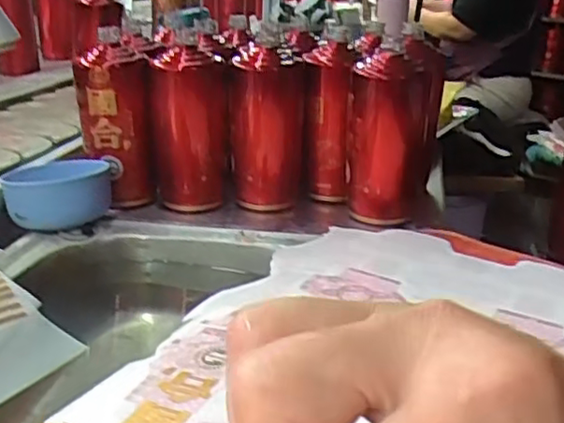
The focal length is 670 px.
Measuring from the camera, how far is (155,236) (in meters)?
0.679

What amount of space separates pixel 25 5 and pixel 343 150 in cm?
67.8

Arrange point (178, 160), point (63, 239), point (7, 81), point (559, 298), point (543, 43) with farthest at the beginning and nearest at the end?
point (543, 43), point (7, 81), point (178, 160), point (63, 239), point (559, 298)

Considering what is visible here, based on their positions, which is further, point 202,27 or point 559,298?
point 202,27

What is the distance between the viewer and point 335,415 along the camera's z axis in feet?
0.455

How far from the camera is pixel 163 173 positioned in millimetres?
772

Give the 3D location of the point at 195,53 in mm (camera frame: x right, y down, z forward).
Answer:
(-86, -157, 666)

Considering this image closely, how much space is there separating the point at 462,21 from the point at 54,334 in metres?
1.757

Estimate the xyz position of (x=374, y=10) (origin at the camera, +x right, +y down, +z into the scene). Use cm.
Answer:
(31.3, -67.9, 225.7)

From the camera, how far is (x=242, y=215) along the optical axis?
745 mm

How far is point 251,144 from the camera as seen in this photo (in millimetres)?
746

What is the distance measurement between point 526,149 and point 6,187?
75.82 inches

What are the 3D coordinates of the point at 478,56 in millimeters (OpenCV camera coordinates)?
(644, -508, 2187)

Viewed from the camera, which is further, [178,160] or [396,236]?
[178,160]

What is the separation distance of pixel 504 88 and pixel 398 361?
2265mm

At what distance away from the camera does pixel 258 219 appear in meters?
0.742

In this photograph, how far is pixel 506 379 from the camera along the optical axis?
0.441 feet

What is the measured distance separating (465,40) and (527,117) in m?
0.540

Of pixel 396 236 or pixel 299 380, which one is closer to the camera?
pixel 299 380

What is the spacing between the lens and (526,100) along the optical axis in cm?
235.7

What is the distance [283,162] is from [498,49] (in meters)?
1.665

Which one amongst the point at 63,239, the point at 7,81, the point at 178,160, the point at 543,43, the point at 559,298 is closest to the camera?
the point at 559,298

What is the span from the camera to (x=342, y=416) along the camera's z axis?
140 mm
